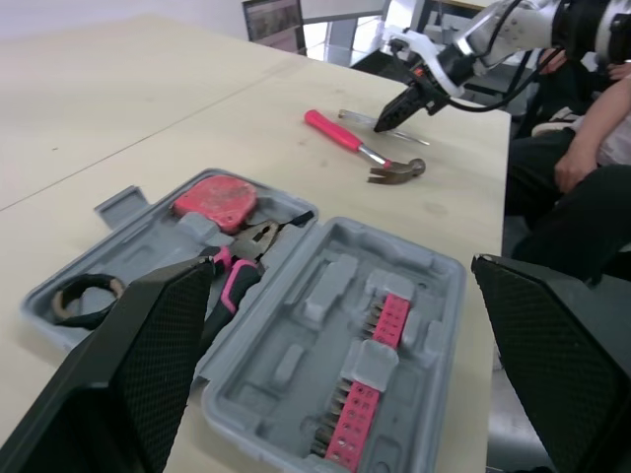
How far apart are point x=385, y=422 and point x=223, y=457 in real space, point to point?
That's roughly 8.8 centimetres.
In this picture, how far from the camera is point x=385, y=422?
The camera is 21.4 centimetres from point x=385, y=422.
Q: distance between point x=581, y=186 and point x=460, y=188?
The distance is about 56.8 centimetres.
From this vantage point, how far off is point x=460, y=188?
Roughly 44.7 centimetres from the viewpoint.
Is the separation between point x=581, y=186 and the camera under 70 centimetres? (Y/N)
N.
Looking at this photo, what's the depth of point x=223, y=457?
It's roughly 19.6 centimetres from the lens.
